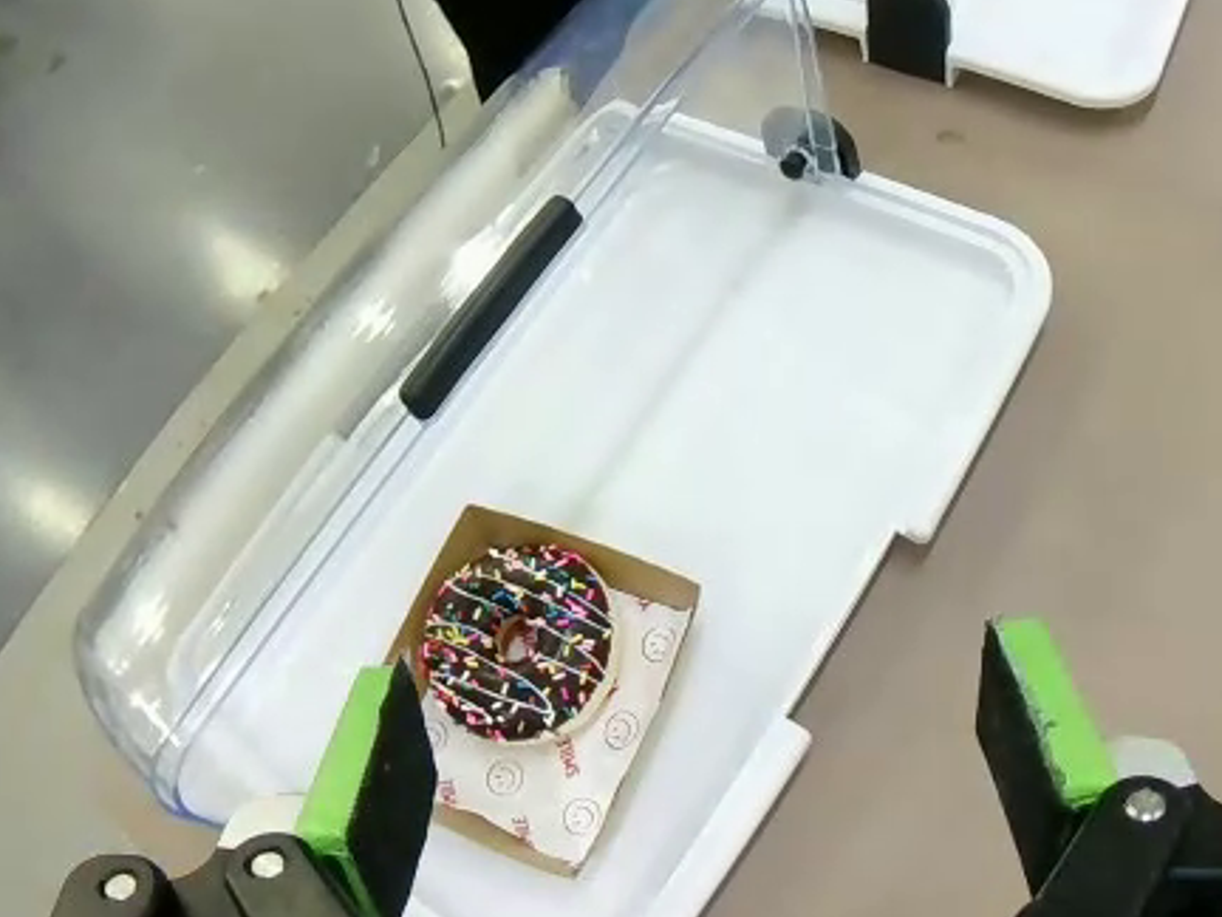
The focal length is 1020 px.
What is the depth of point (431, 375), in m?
0.338
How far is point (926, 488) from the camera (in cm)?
45.9
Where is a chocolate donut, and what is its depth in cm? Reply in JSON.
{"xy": [516, 643], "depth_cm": 44.6}
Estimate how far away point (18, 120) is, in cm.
249.2
